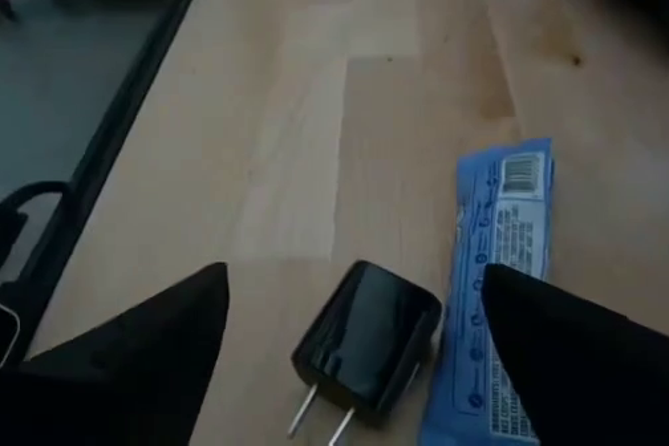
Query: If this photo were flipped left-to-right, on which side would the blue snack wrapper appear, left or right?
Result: left
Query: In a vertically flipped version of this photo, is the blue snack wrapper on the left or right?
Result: right
